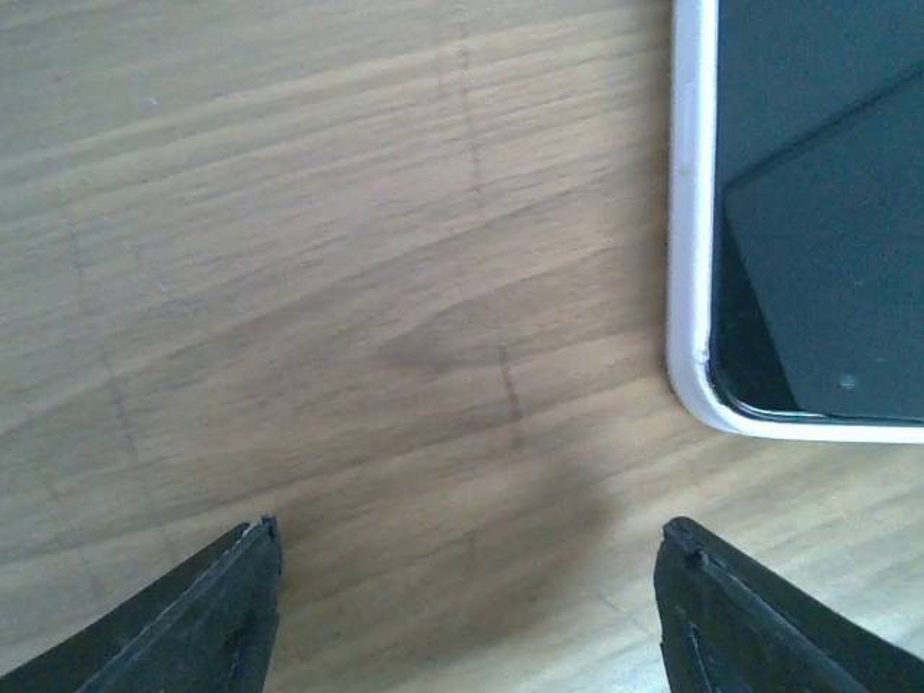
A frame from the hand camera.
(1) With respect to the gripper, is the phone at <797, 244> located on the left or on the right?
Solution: Right
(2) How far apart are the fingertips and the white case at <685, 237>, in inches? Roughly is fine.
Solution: About 3 inches
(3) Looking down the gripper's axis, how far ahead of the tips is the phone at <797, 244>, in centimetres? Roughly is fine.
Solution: About 3 centimetres
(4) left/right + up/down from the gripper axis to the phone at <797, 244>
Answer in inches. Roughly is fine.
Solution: 2 inches right, then 2 inches up
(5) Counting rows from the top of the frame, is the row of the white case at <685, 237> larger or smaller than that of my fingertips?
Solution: Smaller
